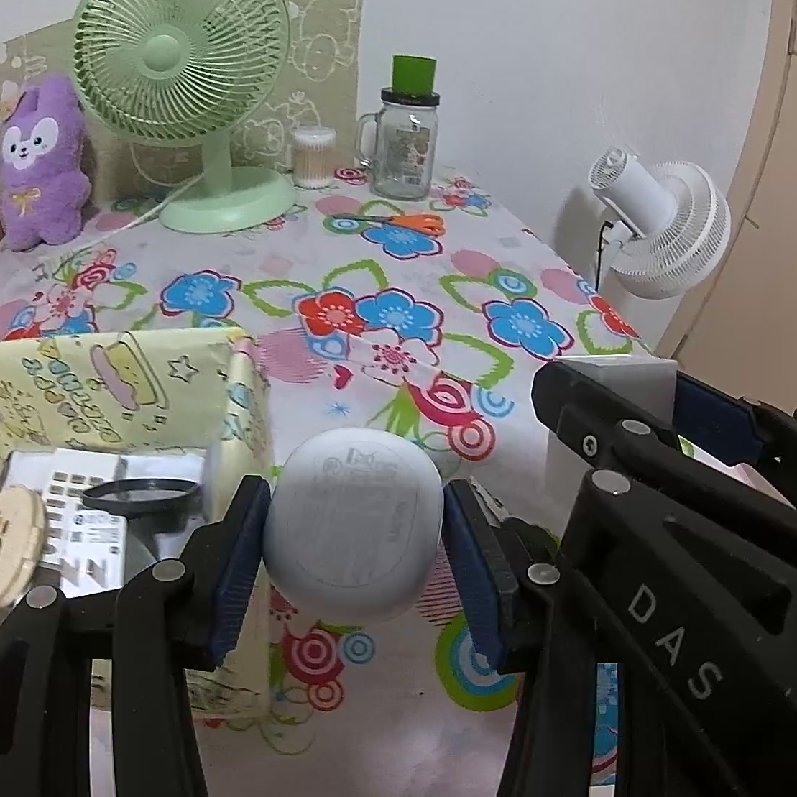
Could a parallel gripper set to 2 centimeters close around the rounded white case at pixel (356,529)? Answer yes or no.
No.

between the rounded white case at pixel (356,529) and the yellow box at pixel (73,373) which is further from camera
The yellow box.

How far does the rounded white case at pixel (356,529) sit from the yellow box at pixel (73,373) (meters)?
Around 0.174 meters.

